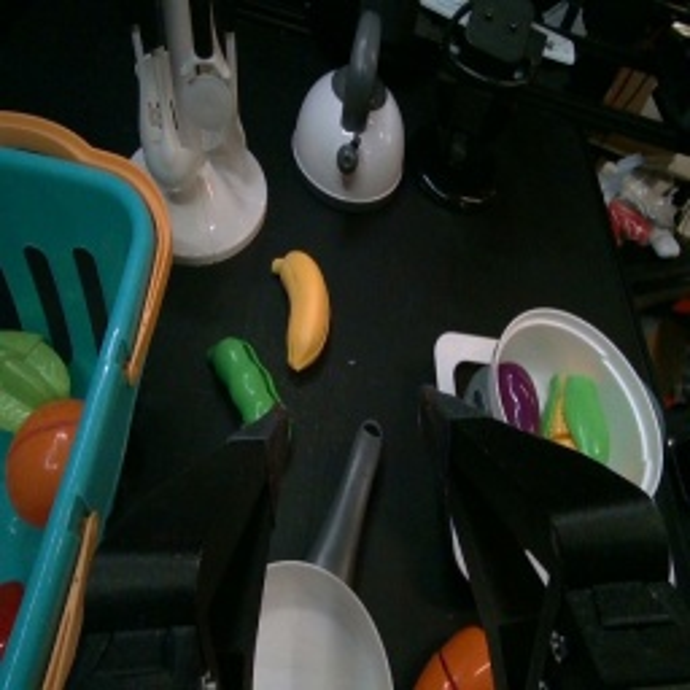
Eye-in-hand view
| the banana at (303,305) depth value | 31.7 centimeters |
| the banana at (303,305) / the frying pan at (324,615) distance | 15.9 centimeters |
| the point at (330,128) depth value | 37.7 centimeters |
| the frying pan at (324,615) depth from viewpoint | 25.4 centimeters |
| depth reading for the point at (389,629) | 26.5 centimeters |
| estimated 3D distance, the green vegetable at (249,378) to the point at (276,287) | 8.4 centimeters |
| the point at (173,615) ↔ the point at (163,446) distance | 23.3 centimeters |
